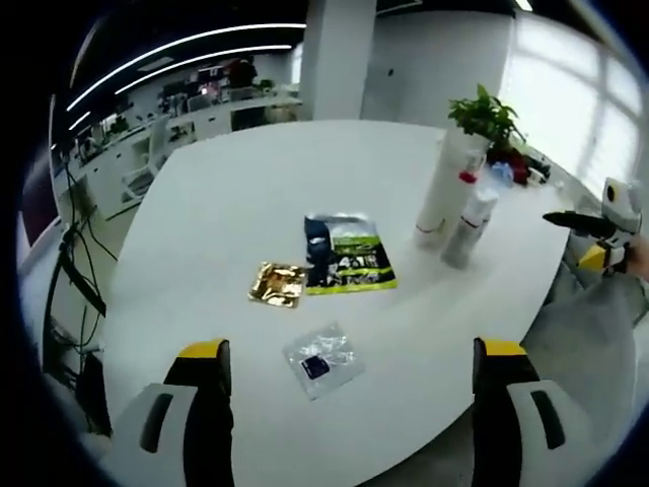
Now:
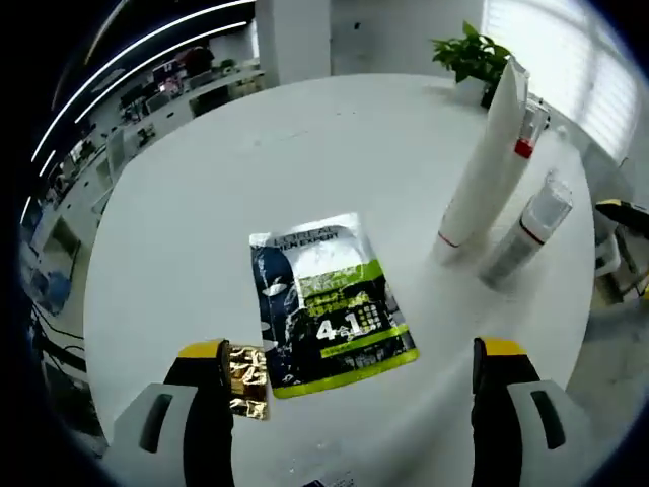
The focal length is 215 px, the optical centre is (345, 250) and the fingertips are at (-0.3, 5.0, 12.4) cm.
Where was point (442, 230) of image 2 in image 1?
[417, 223]
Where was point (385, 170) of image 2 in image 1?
[390, 193]
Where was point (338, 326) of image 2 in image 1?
[352, 261]
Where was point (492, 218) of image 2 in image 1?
[451, 223]
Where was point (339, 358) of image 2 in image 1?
[351, 277]
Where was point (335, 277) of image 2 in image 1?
[353, 239]
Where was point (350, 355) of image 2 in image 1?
[357, 276]
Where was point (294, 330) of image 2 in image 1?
[326, 260]
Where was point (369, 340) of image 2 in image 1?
[369, 271]
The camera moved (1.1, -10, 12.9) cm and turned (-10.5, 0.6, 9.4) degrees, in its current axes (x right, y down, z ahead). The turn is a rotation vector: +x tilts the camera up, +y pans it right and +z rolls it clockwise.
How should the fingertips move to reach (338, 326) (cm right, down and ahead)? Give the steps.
In image 1: (352, 261)
Lens distortion: small
Without the rotation = (352, 261) rotated by (10.5, -0.6, -9.4) degrees = (348, 220)
Disparity in y = 220 − 326 = -106 px
Pixels from centre = 220 − 250 = -30 px
Depth = (focal length × move down − pixels from centre × move ahead) / disparity = (215 × (-10) − (-30) × 12.9) / (-106) = (-2150 − (-387)) / (-106) = -1763 / (-106) = 16.6 cm
Right of the camera ≈ -0.6 cm
Down from the camera ≈ 6.1 cm
Offset = (right, down, depth) − fingertips = (-0.6, 6.1, 16.6) − (-0.3, 5.0, 12.4) = (-0.3, 1.1, 4.2) cm
Between the fingers? no
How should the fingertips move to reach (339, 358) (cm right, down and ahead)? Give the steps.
In image 1: (351, 277)
Lens distortion: too large to triangulate
Depth by eye ≈ 15.0 cm
Right of the camera ≈ -0.5 cm
Down from the camera ≈ 8.3 cm
Offset = (right, down, depth) − fingertips = (-0.5, 8.3, 15.0) − (-0.3, 5.0, 12.4) = (-0.2, 3.3, 2.6) cm
Between the fingers? no
